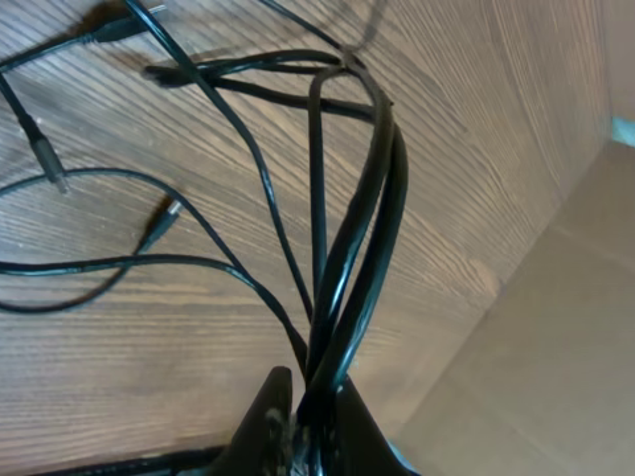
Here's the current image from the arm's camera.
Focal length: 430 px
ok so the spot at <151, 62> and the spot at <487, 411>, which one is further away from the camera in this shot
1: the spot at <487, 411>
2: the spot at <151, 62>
1
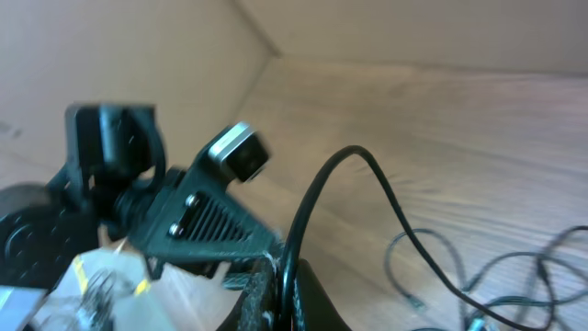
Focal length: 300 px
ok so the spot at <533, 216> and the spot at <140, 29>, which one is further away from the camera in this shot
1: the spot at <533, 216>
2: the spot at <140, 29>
2
